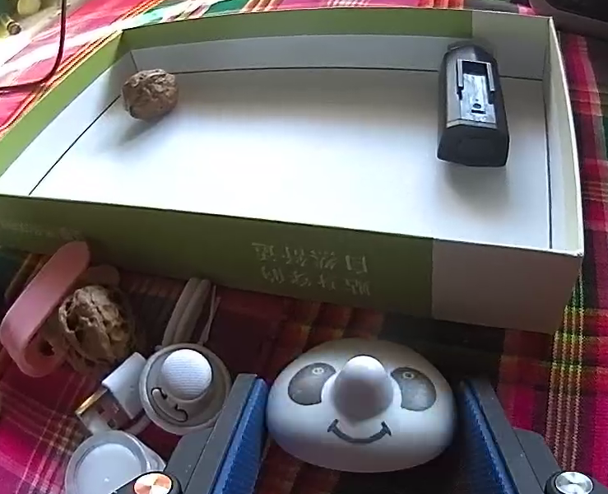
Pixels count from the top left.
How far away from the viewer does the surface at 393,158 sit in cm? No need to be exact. 19
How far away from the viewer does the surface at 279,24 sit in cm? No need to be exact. 24
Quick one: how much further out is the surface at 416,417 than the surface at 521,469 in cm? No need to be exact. 3
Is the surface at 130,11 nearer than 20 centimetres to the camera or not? No.
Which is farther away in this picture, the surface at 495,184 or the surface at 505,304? surface at 495,184
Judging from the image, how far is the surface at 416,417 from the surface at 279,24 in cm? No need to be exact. 21
